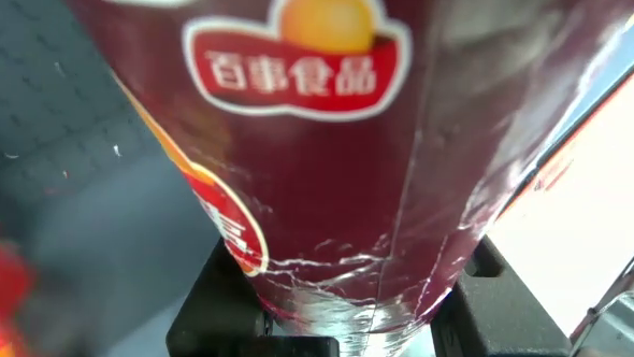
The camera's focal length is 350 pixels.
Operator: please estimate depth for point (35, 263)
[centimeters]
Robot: 29.3 centimeters
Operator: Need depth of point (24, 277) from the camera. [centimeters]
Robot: 27.7 centimeters
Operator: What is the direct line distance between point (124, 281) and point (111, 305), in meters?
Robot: 0.021 meters
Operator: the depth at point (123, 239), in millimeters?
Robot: 311 millimeters
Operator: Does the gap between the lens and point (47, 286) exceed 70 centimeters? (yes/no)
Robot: no
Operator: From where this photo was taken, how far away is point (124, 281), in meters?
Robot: 0.289 meters
